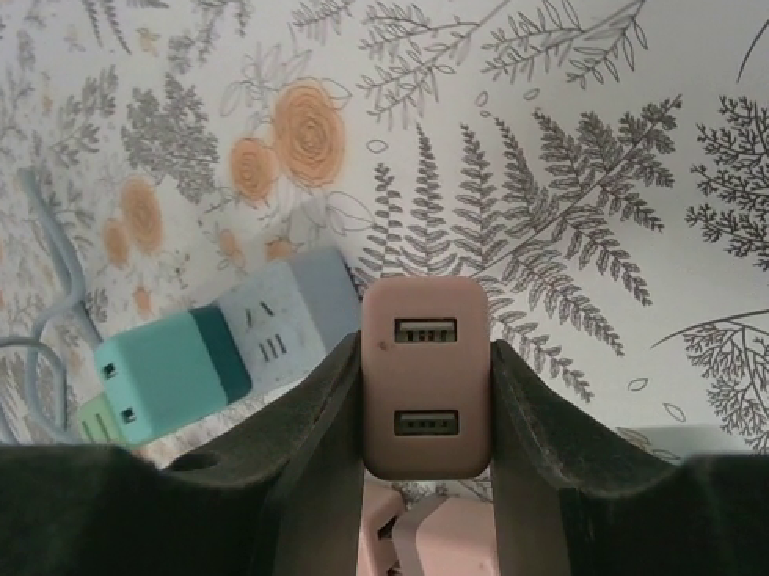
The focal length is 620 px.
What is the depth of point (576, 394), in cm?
19.0
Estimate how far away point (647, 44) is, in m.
0.153
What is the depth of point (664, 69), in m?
0.152
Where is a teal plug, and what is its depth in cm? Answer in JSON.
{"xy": [170, 372], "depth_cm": 23.0}
